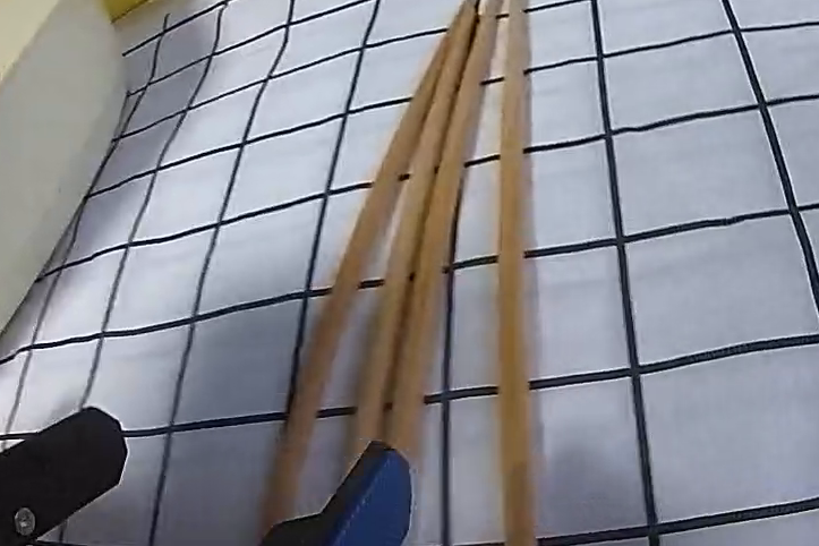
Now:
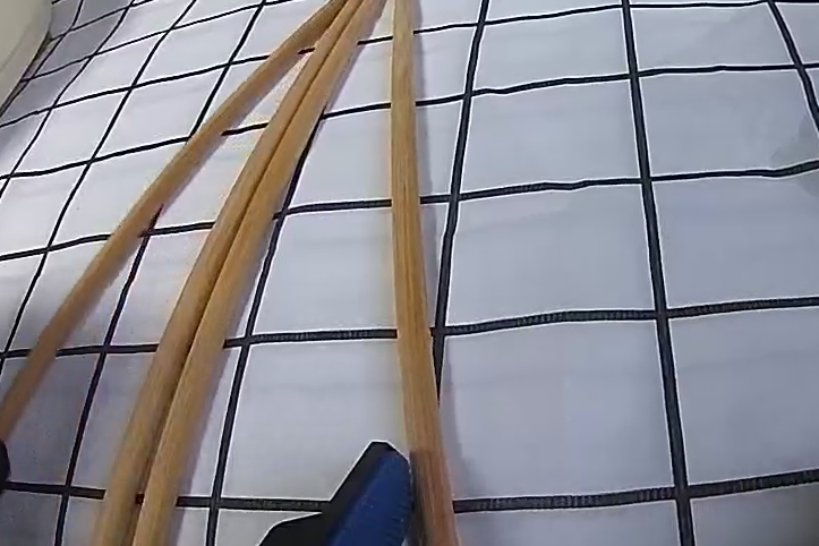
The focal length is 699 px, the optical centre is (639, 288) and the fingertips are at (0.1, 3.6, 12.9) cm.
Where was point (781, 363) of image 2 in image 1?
out of view
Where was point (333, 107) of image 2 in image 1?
[474, 153]
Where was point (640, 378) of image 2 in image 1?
[818, 400]
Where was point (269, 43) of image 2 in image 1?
[385, 89]
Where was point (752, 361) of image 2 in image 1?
out of view
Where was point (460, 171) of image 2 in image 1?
[620, 214]
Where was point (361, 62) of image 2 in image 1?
[489, 105]
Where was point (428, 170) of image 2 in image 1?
[581, 215]
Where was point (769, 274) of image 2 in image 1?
out of view
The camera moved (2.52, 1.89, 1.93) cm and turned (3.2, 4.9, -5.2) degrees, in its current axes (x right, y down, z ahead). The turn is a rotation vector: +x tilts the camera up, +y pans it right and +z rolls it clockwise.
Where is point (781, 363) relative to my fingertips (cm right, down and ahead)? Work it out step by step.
Match in image 1: out of view, so can't triangulate
Depth ≈ 13.7 cm
Right of the camera = (x - centre x) * depth / focal length = (781 - 639) * 13.7 / 699 = 2.8 cm
Down from the camera = (y - centre y) * depth / focal length = (363 - 288) * 13.7 / 699 = 1.5 cm
Offset = (right, down, depth) - fingertips = (2.8, 1.5, 13.7) - (0.1, 3.6, 12.9) = (2.7, -2.1, 0.8) cm
Between the fingers? no
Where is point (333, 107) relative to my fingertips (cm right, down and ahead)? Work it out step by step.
Match in image 1: (474, 153)
Lens distortion: too large to triangulate
Depth ≈ 18.9 cm
Right of the camera ≈ -9.1 cm
Down from the camera ≈ -5.4 cm
Offset = (right, down, depth) - fingertips = (-9.1, -5.4, 18.9) - (0.1, 3.6, 12.9) = (-9.2, -9.0, 6.0) cm
Between the fingers? no
